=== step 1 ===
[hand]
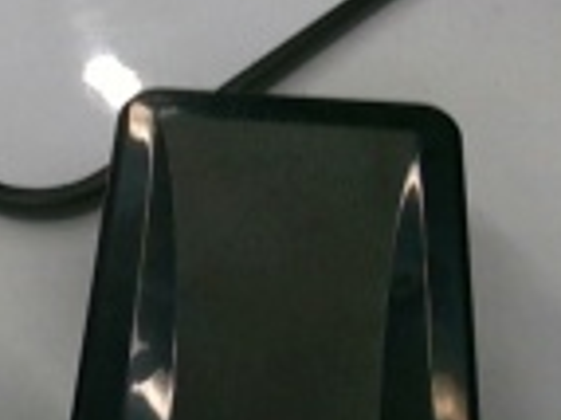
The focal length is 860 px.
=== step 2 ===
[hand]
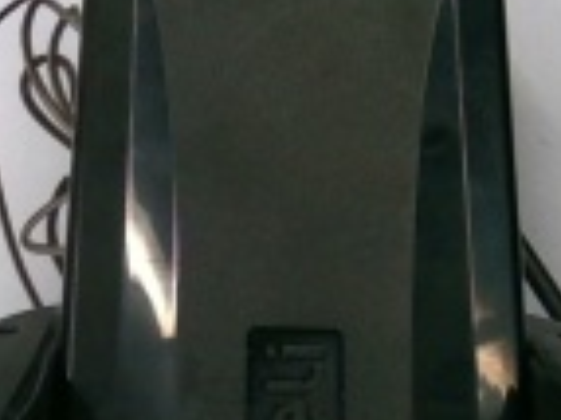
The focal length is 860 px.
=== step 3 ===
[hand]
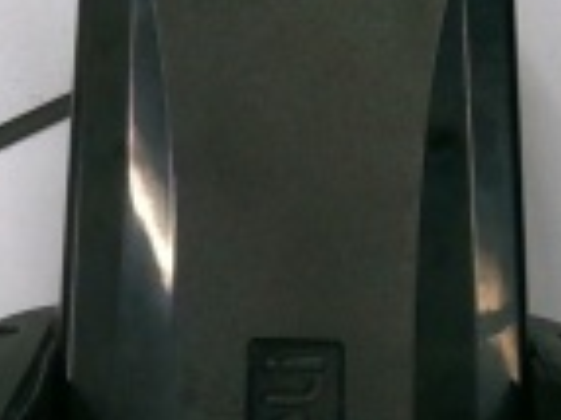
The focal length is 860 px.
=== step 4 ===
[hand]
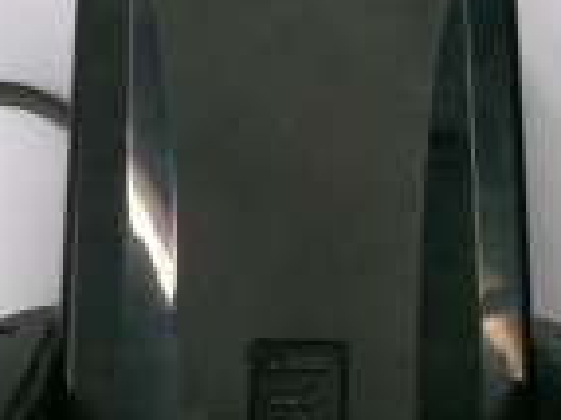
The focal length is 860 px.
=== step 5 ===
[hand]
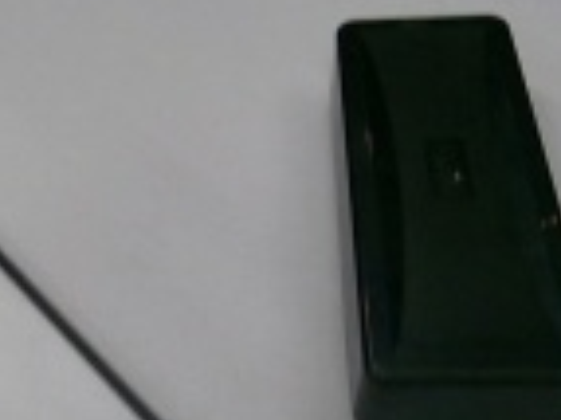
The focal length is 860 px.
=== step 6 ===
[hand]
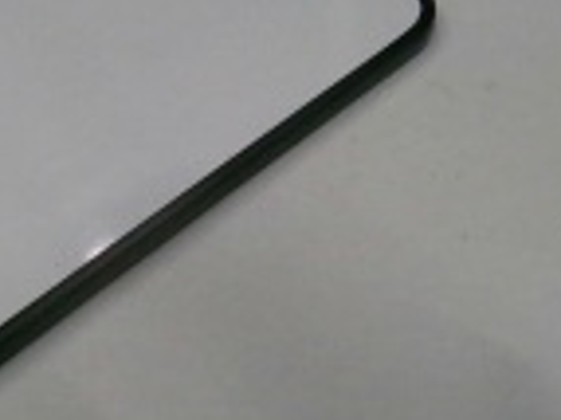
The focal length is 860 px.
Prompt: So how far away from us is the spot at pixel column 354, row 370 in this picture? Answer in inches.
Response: 6 in

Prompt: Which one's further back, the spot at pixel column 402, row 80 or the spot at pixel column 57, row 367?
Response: The spot at pixel column 402, row 80

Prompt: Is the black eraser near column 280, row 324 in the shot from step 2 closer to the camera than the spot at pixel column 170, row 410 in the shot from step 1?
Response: Yes

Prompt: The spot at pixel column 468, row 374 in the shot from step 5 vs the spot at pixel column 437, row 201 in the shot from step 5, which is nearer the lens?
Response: The spot at pixel column 468, row 374 in the shot from step 5

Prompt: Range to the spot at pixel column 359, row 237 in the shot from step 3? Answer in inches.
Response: 3 in

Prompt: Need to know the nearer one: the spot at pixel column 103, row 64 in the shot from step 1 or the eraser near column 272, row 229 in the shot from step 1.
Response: The eraser near column 272, row 229 in the shot from step 1

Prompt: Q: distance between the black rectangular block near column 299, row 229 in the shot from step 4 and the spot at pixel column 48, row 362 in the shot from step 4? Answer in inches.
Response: 1 in

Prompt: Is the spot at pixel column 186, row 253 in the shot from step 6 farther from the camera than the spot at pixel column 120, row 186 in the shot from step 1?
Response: Yes

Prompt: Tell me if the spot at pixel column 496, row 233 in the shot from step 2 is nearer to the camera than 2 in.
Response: No

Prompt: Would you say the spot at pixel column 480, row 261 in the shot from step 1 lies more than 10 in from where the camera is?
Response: No

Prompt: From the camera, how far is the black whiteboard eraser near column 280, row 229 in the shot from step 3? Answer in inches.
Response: 3 in

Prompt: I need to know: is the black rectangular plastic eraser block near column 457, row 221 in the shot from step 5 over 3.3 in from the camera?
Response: Yes

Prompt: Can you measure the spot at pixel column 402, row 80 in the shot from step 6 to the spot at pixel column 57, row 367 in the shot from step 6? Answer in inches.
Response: 4 in

